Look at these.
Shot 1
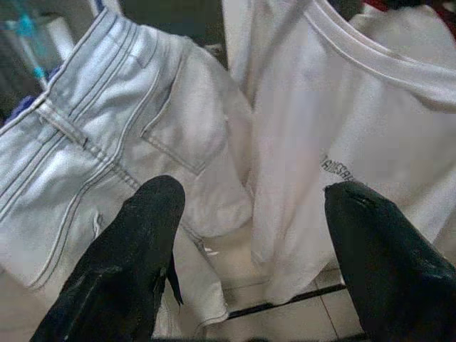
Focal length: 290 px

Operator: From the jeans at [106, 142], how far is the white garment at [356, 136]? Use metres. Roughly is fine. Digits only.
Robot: 0.30
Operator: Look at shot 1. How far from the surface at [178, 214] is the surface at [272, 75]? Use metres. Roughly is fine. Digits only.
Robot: 0.41
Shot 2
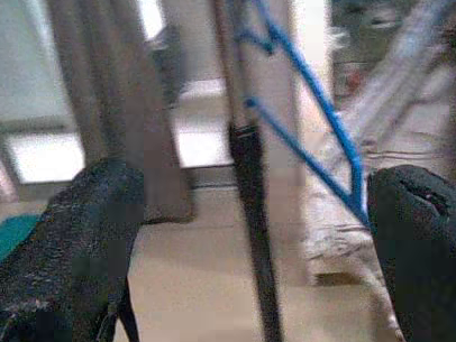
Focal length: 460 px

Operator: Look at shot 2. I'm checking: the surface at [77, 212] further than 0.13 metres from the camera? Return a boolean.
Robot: false
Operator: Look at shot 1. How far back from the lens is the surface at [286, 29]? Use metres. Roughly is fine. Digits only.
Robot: 0.40
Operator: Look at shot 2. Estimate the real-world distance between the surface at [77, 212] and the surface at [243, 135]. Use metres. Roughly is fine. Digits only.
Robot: 0.31
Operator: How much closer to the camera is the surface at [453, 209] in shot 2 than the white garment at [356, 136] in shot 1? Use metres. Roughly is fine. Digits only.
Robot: 0.30
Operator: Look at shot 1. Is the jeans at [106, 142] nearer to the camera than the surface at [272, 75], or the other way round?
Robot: jeans at [106, 142]
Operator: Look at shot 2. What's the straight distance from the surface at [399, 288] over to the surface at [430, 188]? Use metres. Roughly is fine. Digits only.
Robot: 0.02
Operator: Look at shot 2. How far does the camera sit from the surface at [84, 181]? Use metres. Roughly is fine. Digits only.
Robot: 0.09
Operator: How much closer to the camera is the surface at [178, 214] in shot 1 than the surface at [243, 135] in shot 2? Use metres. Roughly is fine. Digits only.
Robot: 0.28
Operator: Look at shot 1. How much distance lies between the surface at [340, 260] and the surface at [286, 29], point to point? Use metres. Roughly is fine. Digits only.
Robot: 0.38
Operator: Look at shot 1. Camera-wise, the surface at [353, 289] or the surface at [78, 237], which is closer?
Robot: surface at [353, 289]
